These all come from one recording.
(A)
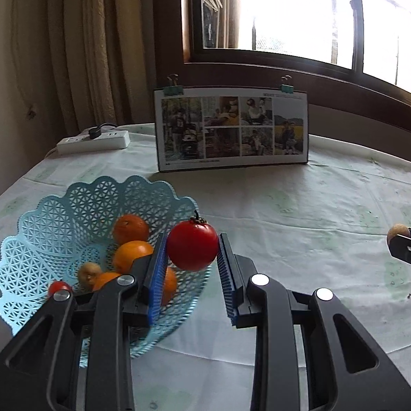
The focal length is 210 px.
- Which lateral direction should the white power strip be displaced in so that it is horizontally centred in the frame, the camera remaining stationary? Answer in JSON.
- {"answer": "right"}
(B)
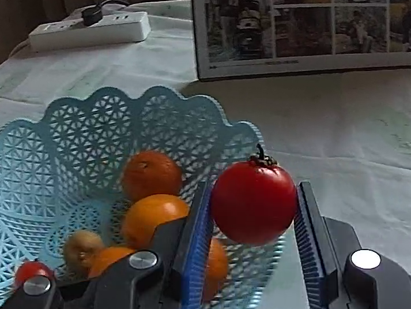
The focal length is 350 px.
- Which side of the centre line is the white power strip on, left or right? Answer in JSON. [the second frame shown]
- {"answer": "left"}
